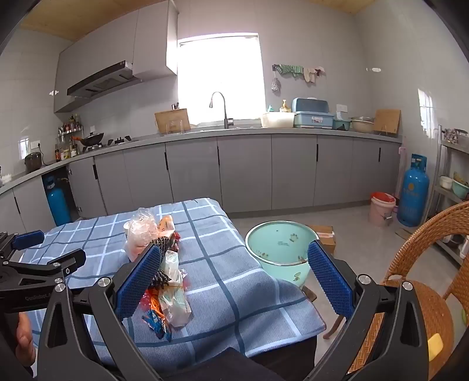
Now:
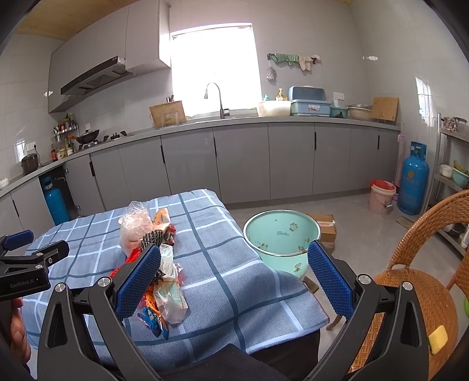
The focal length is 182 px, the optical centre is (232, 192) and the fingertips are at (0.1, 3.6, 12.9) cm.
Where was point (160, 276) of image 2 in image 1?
[166, 281]
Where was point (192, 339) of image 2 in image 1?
[194, 342]
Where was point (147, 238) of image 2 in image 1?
[153, 244]
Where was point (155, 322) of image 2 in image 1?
[159, 324]
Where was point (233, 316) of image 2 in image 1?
[234, 321]
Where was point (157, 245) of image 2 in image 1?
[163, 250]
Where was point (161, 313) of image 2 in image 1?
[165, 316]
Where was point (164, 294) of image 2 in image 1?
[168, 298]
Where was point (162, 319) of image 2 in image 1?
[166, 322]
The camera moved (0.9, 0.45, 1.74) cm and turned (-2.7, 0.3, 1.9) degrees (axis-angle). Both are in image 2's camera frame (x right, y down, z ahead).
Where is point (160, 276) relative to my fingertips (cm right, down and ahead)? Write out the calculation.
Match in image 1: (166, 281)
Lens distortion: too large to triangulate
Estimated depth: about 26.6 cm
Right of the camera: about -12.1 cm
Down from the camera: about 14.2 cm
From the fingertips = (right, down, depth) - fingertips = (-12.1, 14.2, 26.6) - (0.1, 3.6, 12.9) = (-12.2, 10.6, 13.7) cm
Between the fingers? no
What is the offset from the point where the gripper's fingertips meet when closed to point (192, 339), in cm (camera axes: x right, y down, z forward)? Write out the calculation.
Match in image 1: (194, 342)
Lens distortion: too large to triangulate
Estimated depth: about 21.9 cm
Right of the camera: about -6.5 cm
Down from the camera: about 24.2 cm
From the fingertips = (right, down, depth) - fingertips = (-6.5, 24.2, 21.9) - (0.1, 3.6, 12.9) = (-6.6, 20.6, 9.0) cm
Between the fingers? no
